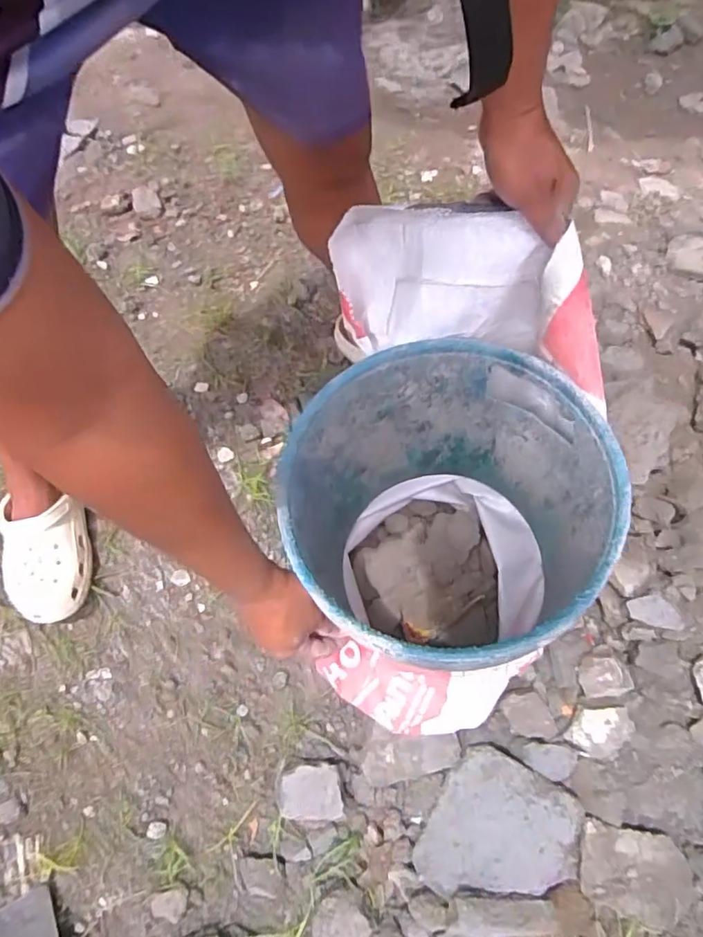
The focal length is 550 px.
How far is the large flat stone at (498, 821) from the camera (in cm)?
76.3
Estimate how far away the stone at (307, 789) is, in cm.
77.5
